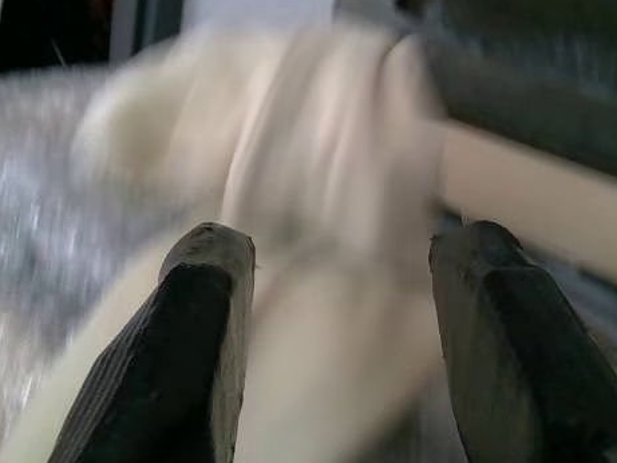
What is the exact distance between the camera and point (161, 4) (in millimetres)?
748

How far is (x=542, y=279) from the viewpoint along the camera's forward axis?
7.5 centimetres

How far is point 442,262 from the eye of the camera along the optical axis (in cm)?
9.4

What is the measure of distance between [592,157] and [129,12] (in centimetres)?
62.0

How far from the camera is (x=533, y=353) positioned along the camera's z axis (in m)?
0.063

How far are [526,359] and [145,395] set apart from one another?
1.69 inches

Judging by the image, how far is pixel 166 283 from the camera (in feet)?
0.242

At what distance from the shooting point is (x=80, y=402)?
0.202 feet

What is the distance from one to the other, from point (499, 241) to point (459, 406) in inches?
1.06

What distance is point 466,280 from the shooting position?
0.264 ft

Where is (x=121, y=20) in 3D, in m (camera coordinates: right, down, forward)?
(-0.264, -0.297, 0.744)

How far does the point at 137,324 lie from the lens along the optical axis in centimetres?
6.8

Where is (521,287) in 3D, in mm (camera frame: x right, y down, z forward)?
(28, 7, 73)

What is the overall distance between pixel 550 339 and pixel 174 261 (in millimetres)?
53

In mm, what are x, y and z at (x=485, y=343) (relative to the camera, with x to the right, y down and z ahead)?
(23, 15, 73)

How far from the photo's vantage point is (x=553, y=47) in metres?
0.389
